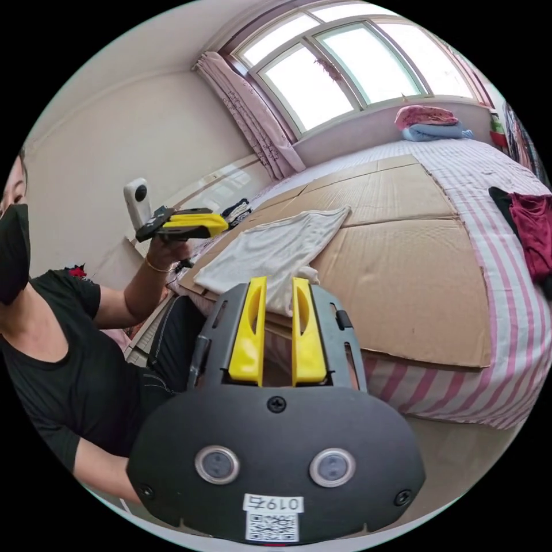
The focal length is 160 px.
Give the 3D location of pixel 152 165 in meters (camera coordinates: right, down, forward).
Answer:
(-1.443, -1.307, 1.233)

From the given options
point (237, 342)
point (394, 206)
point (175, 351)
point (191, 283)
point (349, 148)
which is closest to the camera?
point (237, 342)

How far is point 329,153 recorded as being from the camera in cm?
165.8

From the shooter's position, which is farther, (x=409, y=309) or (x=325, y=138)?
(x=325, y=138)

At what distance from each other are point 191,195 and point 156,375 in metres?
1.776

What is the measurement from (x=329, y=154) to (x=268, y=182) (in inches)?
38.61

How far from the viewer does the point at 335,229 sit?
359mm

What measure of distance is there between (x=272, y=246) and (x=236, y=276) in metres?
0.139

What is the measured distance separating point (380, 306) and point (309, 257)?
16.9 centimetres

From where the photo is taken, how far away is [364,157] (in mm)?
982

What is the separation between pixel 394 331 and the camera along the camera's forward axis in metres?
0.154

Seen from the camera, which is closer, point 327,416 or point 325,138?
point 327,416

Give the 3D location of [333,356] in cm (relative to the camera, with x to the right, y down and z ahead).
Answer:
(2.5, 3.5, 6.5)

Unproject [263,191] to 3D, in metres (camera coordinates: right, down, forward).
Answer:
(-0.177, -1.158, 1.947)

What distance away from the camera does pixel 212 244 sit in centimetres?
118.9

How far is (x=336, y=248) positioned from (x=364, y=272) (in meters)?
0.097

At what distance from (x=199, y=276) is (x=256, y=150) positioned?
2.307 m

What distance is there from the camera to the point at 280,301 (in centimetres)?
26.5

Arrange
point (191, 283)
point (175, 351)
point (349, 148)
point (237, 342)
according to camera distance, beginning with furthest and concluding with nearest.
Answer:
point (349, 148) → point (191, 283) → point (175, 351) → point (237, 342)

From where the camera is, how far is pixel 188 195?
1501mm

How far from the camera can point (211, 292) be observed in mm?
524

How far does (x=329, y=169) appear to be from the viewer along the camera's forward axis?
1.164 meters

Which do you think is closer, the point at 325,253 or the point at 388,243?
the point at 388,243
